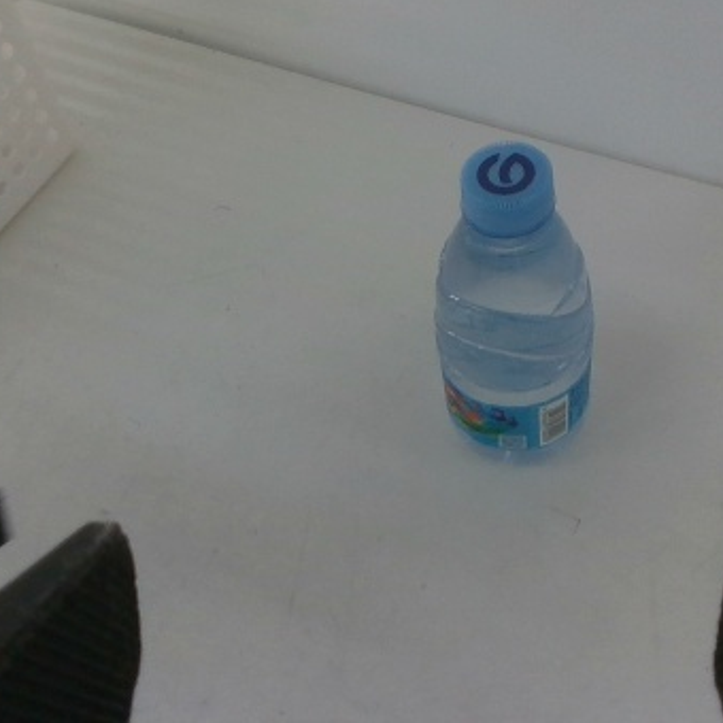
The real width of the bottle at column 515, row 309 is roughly 57 millimetres.
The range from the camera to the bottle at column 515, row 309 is 348 millimetres.
